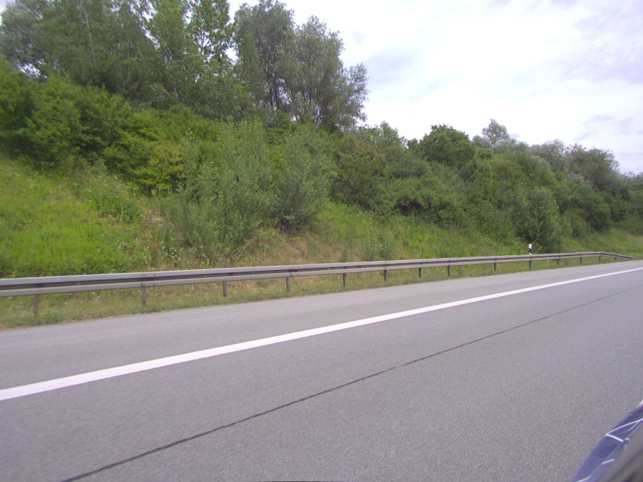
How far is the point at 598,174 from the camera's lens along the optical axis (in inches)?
2806

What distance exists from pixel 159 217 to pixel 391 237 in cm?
1110

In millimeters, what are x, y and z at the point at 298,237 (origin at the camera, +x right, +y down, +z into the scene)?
(-991, -124, 16676)

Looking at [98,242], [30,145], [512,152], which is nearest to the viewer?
[98,242]

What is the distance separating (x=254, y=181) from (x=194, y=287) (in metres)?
6.06

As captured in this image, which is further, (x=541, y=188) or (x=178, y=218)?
(x=541, y=188)

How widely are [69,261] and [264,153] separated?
9521mm

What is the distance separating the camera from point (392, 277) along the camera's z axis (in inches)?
586

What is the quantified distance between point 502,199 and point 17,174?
33.0m

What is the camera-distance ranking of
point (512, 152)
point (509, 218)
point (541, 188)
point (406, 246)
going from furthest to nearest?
1. point (512, 152)
2. point (541, 188)
3. point (509, 218)
4. point (406, 246)

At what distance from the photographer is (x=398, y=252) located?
815 inches

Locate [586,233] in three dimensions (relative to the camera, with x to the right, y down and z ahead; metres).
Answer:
(27.38, -0.81, 43.04)

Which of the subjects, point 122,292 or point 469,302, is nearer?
point 469,302

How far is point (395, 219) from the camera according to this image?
81.9ft

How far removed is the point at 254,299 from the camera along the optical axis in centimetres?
965

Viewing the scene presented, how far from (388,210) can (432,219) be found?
13.4 ft

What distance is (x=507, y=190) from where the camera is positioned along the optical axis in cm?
3406

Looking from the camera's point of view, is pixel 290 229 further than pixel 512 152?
No

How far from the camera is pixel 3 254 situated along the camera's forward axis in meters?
9.65

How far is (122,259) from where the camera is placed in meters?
11.8

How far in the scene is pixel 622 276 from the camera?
1619 centimetres

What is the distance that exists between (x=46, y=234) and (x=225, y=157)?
7129mm

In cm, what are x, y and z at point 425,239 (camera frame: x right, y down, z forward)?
(606, -8, 2372)
